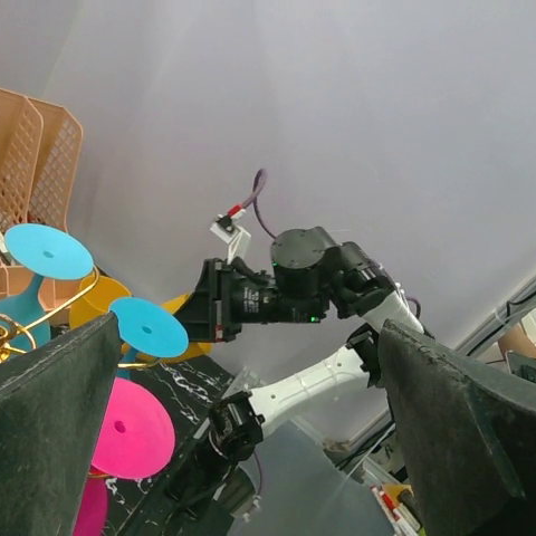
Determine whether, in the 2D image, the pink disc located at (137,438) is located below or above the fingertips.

below

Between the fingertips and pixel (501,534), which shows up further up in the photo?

the fingertips

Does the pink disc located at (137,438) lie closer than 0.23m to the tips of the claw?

yes

